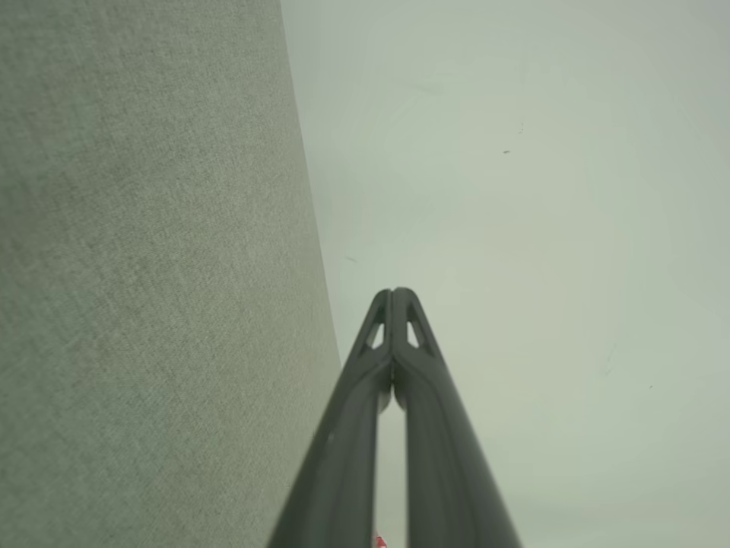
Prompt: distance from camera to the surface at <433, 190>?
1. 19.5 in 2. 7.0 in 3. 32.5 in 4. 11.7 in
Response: 1

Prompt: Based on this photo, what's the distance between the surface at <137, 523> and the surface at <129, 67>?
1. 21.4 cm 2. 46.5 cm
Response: 1

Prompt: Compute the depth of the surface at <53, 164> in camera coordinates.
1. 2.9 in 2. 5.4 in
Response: 2

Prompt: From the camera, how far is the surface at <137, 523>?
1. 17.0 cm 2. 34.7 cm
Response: 1

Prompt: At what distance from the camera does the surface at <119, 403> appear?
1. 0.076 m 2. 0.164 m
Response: 2

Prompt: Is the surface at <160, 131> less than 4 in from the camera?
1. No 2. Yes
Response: 1

